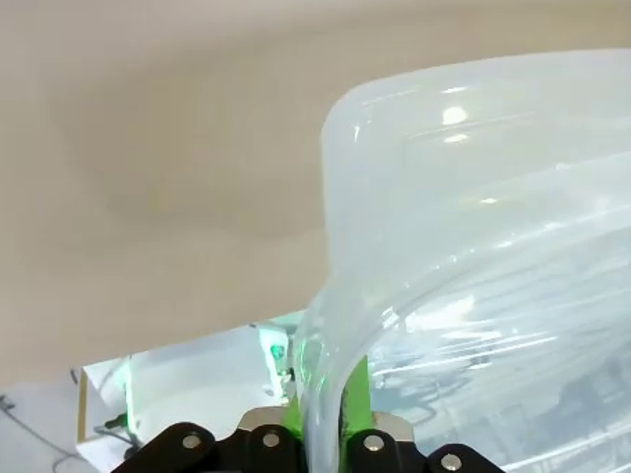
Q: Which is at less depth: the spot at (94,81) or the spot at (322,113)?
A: spot at (94,81)
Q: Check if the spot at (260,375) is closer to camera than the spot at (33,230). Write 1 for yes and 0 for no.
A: 0
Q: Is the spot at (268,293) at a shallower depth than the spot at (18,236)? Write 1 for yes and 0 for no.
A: 0
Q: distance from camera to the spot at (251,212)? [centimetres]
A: 27.4
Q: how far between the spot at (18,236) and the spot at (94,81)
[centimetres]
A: 9.7
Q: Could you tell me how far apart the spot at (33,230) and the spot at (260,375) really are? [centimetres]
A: 26.0
